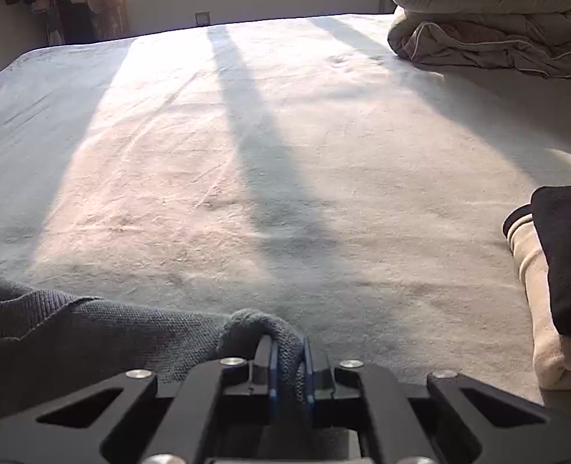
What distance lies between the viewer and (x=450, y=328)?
292 mm

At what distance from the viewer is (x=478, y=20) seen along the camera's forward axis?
70.8cm

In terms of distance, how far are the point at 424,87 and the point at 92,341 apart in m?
0.662

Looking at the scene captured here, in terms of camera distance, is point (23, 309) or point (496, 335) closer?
point (23, 309)

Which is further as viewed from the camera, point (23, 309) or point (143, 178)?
point (143, 178)

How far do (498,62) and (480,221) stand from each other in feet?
1.691

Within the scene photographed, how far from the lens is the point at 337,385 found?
95 mm

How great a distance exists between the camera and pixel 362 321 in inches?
12.14

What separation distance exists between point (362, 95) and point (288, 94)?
12.3 cm

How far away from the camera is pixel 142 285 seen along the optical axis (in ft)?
1.200

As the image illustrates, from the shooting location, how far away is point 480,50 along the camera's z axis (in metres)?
0.718

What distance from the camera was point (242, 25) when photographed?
1227 mm

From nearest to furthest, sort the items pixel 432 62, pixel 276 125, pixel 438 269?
pixel 438 269
pixel 276 125
pixel 432 62

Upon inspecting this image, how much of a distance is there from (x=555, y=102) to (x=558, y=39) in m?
0.208

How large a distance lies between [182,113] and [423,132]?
0.381m

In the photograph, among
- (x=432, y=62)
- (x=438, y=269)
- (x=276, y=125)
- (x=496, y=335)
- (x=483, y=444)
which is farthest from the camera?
(x=432, y=62)

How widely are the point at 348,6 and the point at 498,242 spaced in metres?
2.097

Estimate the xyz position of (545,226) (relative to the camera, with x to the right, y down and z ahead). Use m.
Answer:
(0.191, -0.005, 0.276)

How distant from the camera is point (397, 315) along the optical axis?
30.8 cm

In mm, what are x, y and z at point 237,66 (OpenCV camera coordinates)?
(-101, -344, 849)

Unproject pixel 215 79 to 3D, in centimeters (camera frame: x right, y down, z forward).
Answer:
(-13.7, -29.7, 79.3)

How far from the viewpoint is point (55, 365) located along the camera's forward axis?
0.154m

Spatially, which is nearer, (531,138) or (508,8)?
(531,138)
